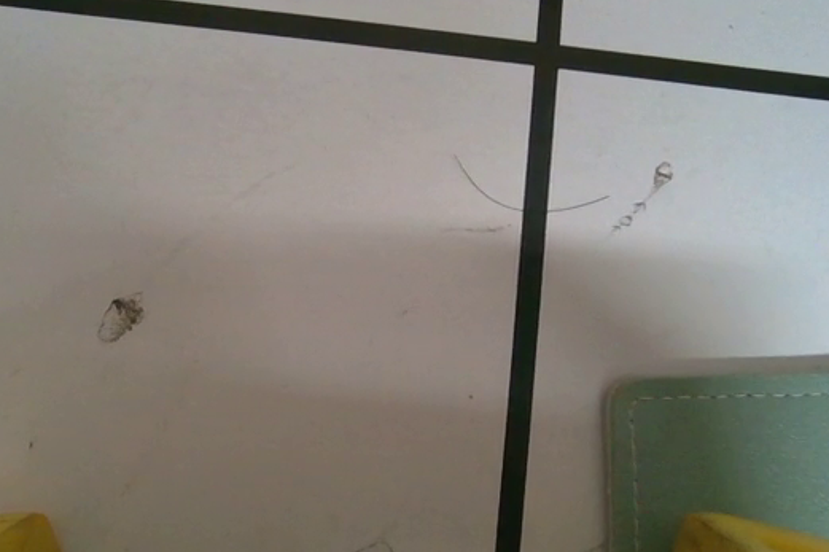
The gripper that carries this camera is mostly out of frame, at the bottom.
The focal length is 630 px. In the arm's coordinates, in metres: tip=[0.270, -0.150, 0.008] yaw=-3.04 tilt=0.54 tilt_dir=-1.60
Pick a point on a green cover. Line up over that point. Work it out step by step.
Green cover: at (767, 449)
Where the gripper would land: (361, 538)
Offset right in the image ≈ 0.064 m
Offset up in the image ≈ 0.014 m
Image right, in the arm's axes = (cos(yaw), sin(yaw)) = (cos(-3.04), sin(-3.04)) = (-0.995, -0.101)
Image up, in the arm's axes = (-sin(yaw), cos(yaw)) = (0.101, -0.995)
Move = offset right * image right + offset up * image up = 0.064 * (-0.995, -0.101) + 0.014 * (0.101, -0.995) = (-0.062, -0.020) m
Target = tip + move = (0.270, -0.150) + (-0.062, -0.020) = (0.208, -0.170) m
Length of the move = sqrt((-0.062)^2 + (-0.020)^2) = 0.065 m
Lined up already (within 0.02 m)? 0.065 >= 0.02, so no
